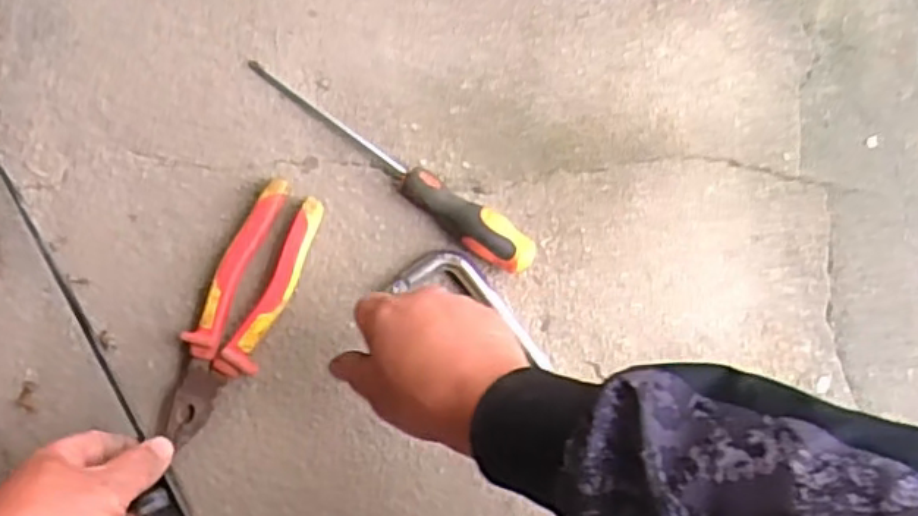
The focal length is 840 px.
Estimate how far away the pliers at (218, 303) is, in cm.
61.9
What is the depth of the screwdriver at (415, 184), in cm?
63.5
